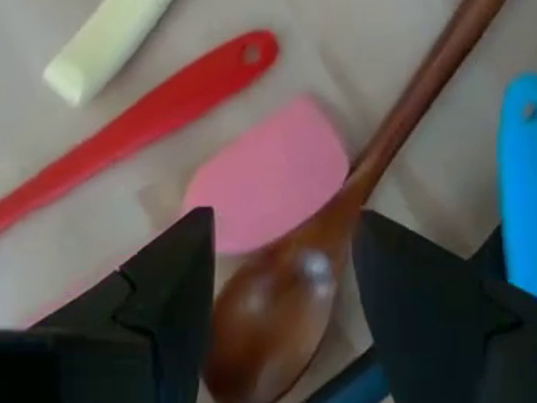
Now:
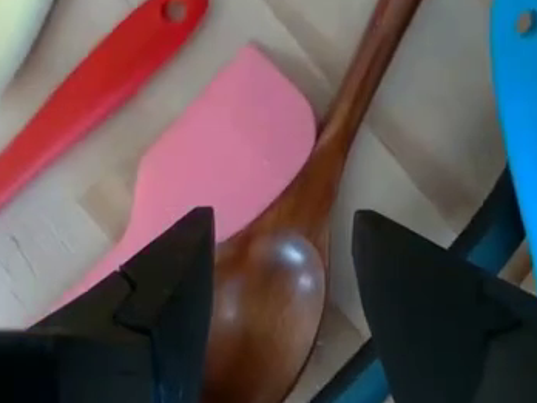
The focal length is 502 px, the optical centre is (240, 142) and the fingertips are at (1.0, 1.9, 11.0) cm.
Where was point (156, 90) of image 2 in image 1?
[221, 115]
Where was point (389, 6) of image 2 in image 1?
[422, 82]
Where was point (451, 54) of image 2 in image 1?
[467, 127]
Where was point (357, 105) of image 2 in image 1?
[384, 156]
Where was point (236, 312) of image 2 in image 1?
[257, 314]
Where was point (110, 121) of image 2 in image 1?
[178, 133]
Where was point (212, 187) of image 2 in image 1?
[253, 203]
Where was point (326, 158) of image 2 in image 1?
[351, 195]
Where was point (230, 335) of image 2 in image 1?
[247, 332]
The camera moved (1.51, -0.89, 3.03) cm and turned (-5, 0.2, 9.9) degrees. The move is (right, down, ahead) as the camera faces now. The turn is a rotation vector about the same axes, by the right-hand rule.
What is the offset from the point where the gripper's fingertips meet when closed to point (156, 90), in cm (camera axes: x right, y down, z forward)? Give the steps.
Same point in image 1: (221, 115)
Lens distortion: small
Without the rotation = (221, 115) rotated by (5, -0.2, -9.9) degrees = (211, 75)
Shift in x = 211 - 156 = 55 px
Pixels from centre = 211 - 240 = -29 px
Depth = (focal length * move right - pixels from centre * move ahead) / shift = (502 * 1.51 - (-29) * 3.03) / 55 = (758.02 - (-87.87)) / 55 = 845.89 / 55 = 15.4 cm
Right of the camera = (x - centre x) * depth / focal length = (156 - 240) * 15.4 / 502 = -2.6 cm
Down from the camera = (y - centre y) * depth / focal length = (90 - 142) * 15.4 / 502 = -1.6 cm
Offset = (right, down, depth) - fingertips = (-2.6, -1.6, 15.4) - (1.0, 1.9, 11.0) = (-3.6, -3.5, 4.4) cm
Between the fingers? no
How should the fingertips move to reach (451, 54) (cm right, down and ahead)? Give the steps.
Same point in image 1: (467, 127)
Lens distortion: small
Without the rotation = (467, 127) rotated by (5, -0.2, -9.9) degrees = (457, 44)
Shift in y = 44 - 54 = -10 px
Pixels from centre = 44 - 142 = -98 px
Depth = (focal length * move down - pixels from centre * move ahead) / shift = (502 * (-0.89) - (-98) * 3.03) / (-10) = (-446.78 - (-296.94)) / (-10) = -149.84 / (-10) = 15.0 cm
Right of the camera = (x - centre x) * depth / focal length = (451 - 240) * 15.0 / 502 = 6.3 cm
Down from the camera = (y - centre y) * depth / focal length = (54 - 142) * 15.0 / 502 = -2.6 cm
Offset = (right, down, depth) - fingertips = (6.3, -2.6, 15.0) - (1.0, 1.9, 11.0) = (5.3, -4.5, 4.0) cm
Between the fingers? no
